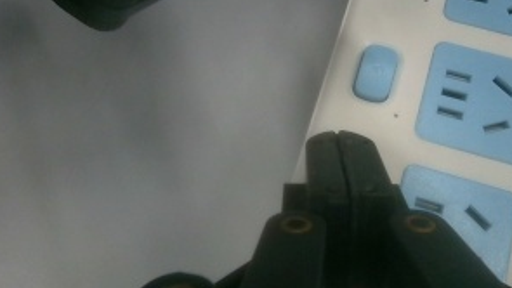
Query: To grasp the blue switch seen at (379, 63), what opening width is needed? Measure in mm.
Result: About 11 mm.
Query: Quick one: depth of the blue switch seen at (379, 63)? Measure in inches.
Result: About 4.7 in.
